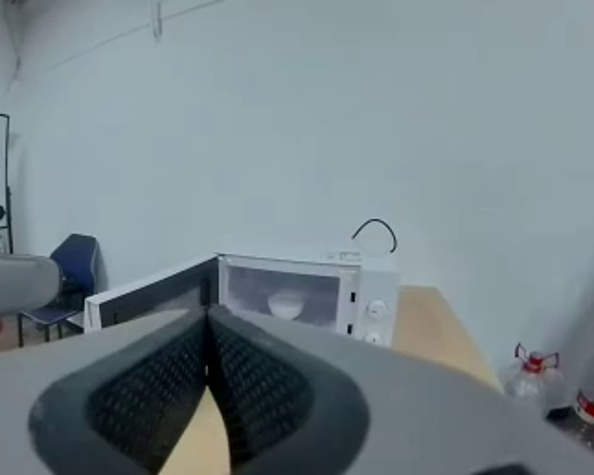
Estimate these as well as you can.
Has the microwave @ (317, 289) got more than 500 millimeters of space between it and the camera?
Yep.
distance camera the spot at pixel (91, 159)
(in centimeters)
130.5 centimeters from the camera.
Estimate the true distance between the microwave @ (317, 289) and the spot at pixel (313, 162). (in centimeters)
I'd say 60.7 centimeters.
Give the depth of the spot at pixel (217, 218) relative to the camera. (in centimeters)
The camera is 124.1 centimeters from the spot at pixel (217, 218).
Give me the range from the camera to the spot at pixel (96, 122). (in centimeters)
Maybe 124.4 centimeters.
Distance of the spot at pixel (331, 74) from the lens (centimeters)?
Around 102.6 centimeters.
